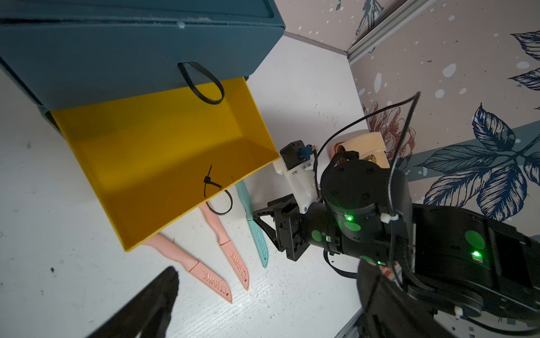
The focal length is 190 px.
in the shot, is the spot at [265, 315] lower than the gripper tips yes
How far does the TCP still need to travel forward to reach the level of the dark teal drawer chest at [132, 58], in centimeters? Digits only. 8.3
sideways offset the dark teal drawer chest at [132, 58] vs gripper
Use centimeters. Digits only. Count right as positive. -9.3
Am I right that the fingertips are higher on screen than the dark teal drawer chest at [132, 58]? no
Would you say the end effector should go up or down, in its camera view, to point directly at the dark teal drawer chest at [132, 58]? up
